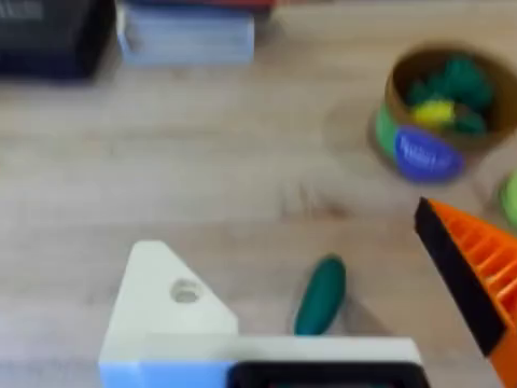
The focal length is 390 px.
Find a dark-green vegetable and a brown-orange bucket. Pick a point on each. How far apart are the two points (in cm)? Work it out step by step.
Dark-green vegetable: pixel (321, 293), depth ≈ 36.5 cm
Brown-orange bucket: pixel (448, 102), depth ≈ 38.1 cm
Offset in the image plane ≈ 22.1 cm
Depth offset = 38.1 - 36.5 = 1.6 cm
Distance = √(offset in the image plane² + depth offset²) = √(22.1² + 1.6²) = 22.2 cm
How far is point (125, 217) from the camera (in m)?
0.44
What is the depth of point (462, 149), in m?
0.38
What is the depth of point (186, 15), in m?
0.52
